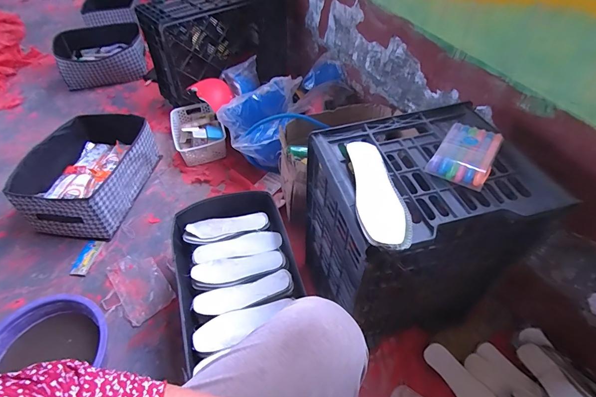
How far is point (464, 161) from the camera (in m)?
0.543
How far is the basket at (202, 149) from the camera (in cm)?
133.4
